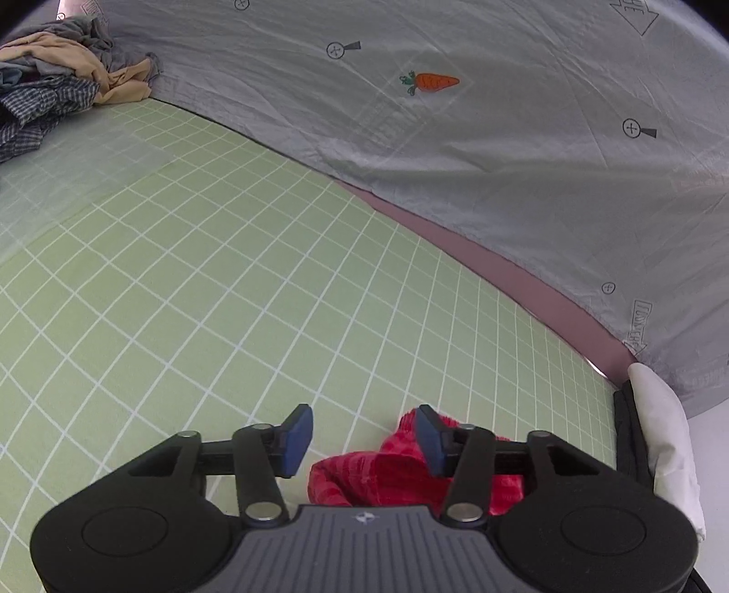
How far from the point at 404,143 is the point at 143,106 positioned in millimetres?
448

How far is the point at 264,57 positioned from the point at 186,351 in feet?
1.46

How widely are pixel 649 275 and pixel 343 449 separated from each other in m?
0.56

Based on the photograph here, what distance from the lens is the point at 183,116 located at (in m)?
0.41

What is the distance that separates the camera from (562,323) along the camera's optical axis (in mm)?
535

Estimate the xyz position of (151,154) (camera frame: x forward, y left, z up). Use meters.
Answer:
(0.336, 0.278, 0.236)

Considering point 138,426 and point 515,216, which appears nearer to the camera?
point 138,426

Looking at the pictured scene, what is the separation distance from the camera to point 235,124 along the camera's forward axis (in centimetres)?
43.5

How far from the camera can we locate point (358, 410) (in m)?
0.28

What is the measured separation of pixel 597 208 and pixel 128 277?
58.8cm

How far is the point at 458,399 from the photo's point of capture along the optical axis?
1.134 feet

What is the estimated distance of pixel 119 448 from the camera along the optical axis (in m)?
0.18

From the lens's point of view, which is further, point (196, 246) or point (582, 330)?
point (582, 330)

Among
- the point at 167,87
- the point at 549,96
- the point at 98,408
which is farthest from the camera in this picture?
the point at 167,87

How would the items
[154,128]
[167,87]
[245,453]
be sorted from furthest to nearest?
[167,87] → [154,128] → [245,453]

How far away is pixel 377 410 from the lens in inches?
11.54

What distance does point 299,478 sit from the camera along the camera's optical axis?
0.751 ft

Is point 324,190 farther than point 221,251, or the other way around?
point 324,190

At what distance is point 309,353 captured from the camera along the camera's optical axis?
0.29 metres

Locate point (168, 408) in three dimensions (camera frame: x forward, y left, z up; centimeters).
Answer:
(21.1, 14.0, -5.3)

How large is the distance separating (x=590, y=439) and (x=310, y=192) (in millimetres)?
556

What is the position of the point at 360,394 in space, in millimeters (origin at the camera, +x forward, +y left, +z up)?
(295, 3, -53)
